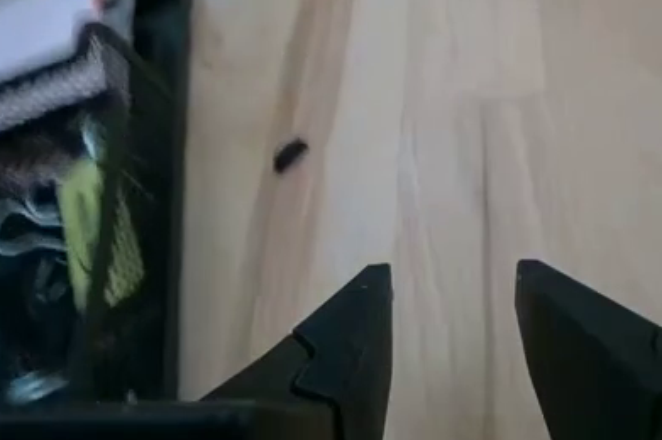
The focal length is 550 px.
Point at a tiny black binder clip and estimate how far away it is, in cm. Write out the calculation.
Pixel: (290, 154)
Opposite edges: (273, 170), (303, 140)
Apparent size = sqrt((303 - 273)**2 + (170 - 140)**2) = 42 px
Actual size ~ 1.4 cm
Distance from the camera = focal length * actual size / apparent size = 550 * 1.4 / 42 = 18.3 cm
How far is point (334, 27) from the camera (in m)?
0.21
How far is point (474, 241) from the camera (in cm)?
14.8
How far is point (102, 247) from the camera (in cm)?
14.9
